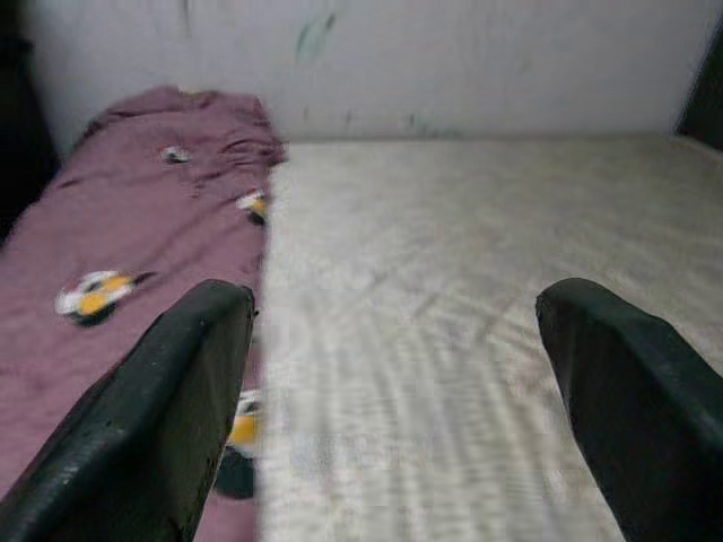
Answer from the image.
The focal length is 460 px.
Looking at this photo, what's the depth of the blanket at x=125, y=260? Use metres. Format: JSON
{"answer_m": 0.731}
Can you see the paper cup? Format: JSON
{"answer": false}
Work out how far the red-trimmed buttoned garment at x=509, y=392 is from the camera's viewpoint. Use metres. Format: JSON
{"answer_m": null}
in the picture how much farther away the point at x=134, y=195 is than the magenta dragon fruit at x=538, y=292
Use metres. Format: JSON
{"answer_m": null}
